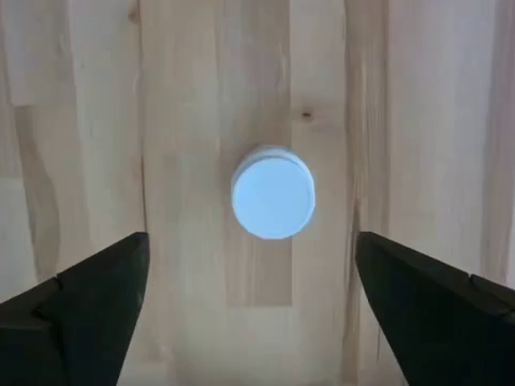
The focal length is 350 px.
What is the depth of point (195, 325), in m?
0.24
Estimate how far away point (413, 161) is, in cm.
20.5
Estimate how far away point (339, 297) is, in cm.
22.4
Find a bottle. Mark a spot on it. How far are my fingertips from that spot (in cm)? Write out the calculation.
Where the fingertips would meet: pixel (262, 253), depth ≈ 10.9 cm
Bottle: pixel (273, 193), depth ≈ 14.7 cm
Ahead = object depth - fingertip depth = 14.7 - 10.9 = 3.8 cm
Right of the fingertips ≈ 0.8 cm
Down from the fingertips ≈ -1.9 cm
Total distance = √(ahead² + right² + down²) = √(3.8² + 0.8² + (-1.9)²) = 4.3 cm
